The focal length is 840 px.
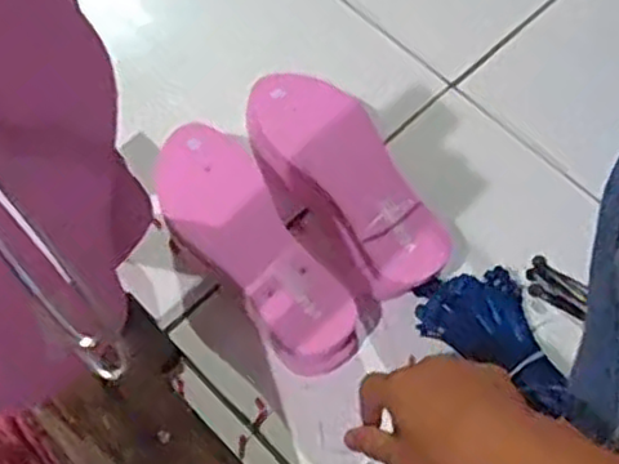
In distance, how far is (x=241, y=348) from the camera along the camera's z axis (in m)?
0.742

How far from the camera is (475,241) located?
86.4 cm

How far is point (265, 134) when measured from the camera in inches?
31.26

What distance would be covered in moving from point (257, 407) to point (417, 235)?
8.04 inches

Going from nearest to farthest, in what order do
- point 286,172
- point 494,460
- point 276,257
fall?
point 494,460 → point 276,257 → point 286,172

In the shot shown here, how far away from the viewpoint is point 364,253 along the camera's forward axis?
2.393 ft

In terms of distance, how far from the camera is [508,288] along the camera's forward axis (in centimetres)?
73.3

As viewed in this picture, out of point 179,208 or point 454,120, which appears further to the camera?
point 454,120

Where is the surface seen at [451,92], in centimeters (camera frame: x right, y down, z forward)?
(14.7, -14.5, 87.0)

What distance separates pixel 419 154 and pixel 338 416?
0.308 meters

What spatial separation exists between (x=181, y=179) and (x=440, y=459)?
1.268 feet

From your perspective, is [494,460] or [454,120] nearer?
[494,460]

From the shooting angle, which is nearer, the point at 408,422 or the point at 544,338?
the point at 408,422

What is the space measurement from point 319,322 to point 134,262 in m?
0.184

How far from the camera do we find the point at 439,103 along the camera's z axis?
0.871m

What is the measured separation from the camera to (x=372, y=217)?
730 mm

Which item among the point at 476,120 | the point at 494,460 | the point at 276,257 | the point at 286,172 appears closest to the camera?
the point at 494,460

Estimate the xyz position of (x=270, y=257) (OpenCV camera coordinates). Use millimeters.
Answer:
(-33, 21, 709)

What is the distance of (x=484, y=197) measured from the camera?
0.865 metres

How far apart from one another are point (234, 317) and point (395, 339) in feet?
0.477

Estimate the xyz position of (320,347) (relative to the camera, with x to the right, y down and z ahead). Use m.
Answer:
(0.009, 0.096, 0.698)

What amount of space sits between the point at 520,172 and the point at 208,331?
13.97 inches

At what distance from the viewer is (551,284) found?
76.7 centimetres
